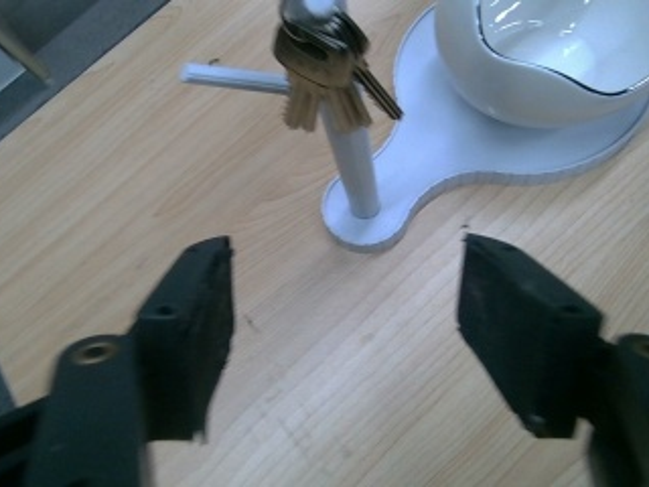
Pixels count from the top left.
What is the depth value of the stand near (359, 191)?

26.0 centimetres or so.

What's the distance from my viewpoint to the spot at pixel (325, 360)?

I'd estimate 27.8 centimetres.

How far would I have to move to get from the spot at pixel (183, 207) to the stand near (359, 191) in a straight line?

Estimated: 15.0 centimetres.

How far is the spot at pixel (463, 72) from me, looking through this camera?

I'd estimate 25.1 centimetres.

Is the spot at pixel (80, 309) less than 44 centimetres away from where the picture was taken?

yes

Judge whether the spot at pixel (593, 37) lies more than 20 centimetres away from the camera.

yes

